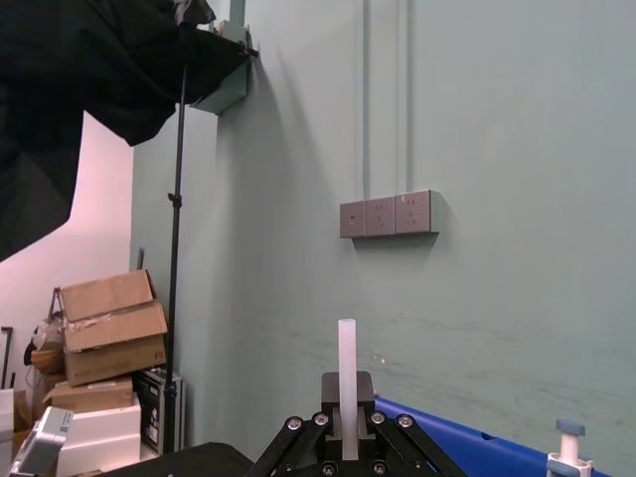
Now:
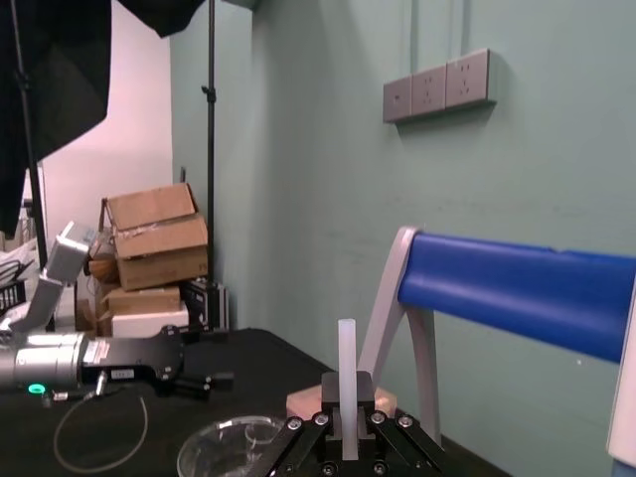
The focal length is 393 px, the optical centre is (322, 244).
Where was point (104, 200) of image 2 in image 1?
[57, 289]
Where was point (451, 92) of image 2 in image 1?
[400, 221]
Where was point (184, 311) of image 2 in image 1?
[136, 406]
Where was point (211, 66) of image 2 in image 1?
[177, 172]
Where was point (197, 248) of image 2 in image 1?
[153, 337]
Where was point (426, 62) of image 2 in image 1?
[377, 191]
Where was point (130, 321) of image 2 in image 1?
[75, 421]
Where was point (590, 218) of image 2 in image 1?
[524, 344]
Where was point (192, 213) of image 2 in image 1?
[150, 300]
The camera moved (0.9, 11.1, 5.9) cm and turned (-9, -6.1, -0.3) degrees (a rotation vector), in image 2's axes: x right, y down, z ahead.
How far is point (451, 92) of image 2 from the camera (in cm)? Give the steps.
Same point in image 1: (400, 221)
Lens distortion: small
Corrected for the turn = (400, 221) rotated by (9, 6.1, 0.3) degrees = (447, 157)
Disparity in y = 157 − 92 = 65 px
Pixels from centre = 157 − 244 = -87 px
Depth = (focal length × move down − pixels from centre × move ahead) / disparity = (393 × 11.1 − (-87) × 5.9) / 65 = (4362.3 − (-513.3)) / 65 = 4875.6 / 65 = 75.0 cm
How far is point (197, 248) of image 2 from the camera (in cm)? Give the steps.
Same point in image 1: (153, 337)
Lens distortion: small
Corrected for the turn = (153, 337) rotated by (9, 6.1, 0.3) degrees = (204, 271)
Disparity in y = 271 − 248 = 23 px
Pixels from centre = 271 − 244 = 27 px
Depth = (focal length × move down − pixels from centre × move ahead) / disparity = (393 × 11.1 − 27 × 5.9) / 23 = (4362.3 − 159.3) / 23 = 4203 / 23 = 182.7 cm
